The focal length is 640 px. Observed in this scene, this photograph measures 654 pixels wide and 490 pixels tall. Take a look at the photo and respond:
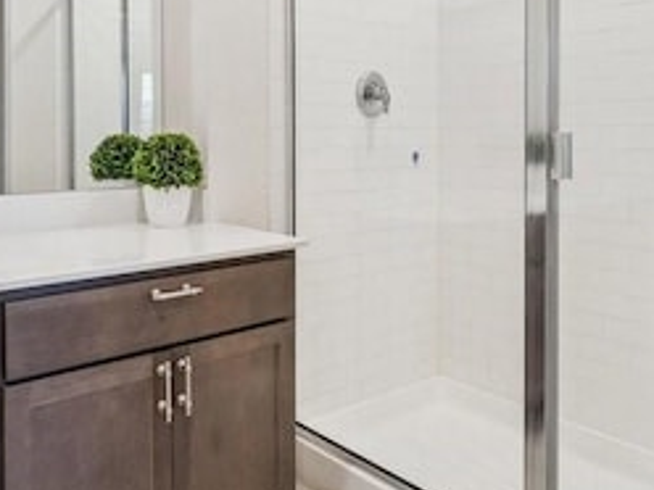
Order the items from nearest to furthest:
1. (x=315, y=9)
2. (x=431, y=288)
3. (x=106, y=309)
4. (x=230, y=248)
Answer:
(x=106, y=309) < (x=230, y=248) < (x=315, y=9) < (x=431, y=288)

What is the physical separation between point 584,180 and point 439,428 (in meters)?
1.06

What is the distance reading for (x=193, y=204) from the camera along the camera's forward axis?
2.15 m

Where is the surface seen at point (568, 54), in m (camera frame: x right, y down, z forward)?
(0.72, -0.62, 2.22)

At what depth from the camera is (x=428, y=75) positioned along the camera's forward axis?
286 cm

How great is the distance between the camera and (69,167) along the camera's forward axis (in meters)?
1.94

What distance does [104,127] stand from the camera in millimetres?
2015

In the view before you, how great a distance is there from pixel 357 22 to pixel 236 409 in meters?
1.61

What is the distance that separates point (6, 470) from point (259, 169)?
135 cm

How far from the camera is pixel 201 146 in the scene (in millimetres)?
2112

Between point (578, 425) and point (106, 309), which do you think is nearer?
point (106, 309)

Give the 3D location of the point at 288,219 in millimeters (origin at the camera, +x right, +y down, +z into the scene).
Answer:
(-174, -101, 2426)

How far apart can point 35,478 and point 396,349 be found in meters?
1.81

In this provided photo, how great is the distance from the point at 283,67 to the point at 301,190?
47 cm

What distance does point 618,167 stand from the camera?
2.43 m

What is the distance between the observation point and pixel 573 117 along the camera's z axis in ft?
7.29

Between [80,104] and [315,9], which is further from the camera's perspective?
[315,9]

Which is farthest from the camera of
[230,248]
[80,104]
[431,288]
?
[431,288]

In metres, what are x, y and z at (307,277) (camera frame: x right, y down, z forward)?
(-0.11, 0.11, 2.49)

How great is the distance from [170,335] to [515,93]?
1.75 metres

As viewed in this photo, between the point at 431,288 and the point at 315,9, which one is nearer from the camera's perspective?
the point at 315,9

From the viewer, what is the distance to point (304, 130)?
2438 mm

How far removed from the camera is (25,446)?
1241 millimetres
